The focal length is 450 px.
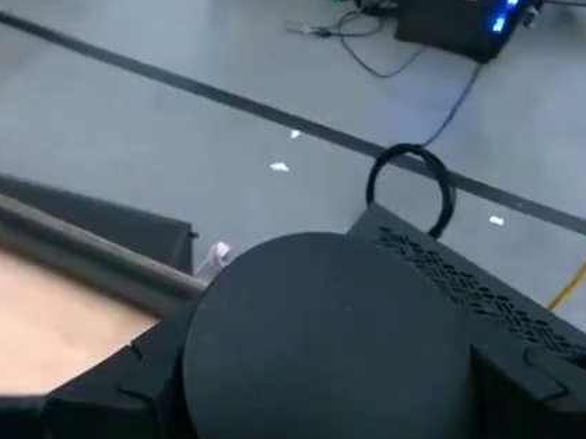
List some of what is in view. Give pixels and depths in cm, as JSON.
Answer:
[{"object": "dark disc", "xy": [327, 351], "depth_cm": 7.1}]

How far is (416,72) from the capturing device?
6.401 ft

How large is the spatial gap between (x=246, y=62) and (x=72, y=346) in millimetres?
1749

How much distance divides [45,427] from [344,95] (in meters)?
1.83

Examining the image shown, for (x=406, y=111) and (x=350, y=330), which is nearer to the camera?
(x=350, y=330)

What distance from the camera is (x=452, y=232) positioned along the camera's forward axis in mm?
1437

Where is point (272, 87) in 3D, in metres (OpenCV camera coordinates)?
(-0.084, -0.509, 1.750)

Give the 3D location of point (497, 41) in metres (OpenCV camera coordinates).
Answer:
(0.888, -0.779, 2.032)

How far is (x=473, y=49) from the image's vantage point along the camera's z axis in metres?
2.07

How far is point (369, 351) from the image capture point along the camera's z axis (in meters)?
0.07

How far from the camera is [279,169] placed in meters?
1.48

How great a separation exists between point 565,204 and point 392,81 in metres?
0.79

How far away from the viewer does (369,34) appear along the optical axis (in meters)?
2.08

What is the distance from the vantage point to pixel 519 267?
1.40 meters

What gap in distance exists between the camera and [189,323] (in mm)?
78

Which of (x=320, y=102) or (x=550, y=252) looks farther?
(x=320, y=102)

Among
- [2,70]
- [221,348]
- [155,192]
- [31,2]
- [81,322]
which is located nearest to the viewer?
[221,348]

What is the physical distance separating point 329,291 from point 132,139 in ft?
4.97
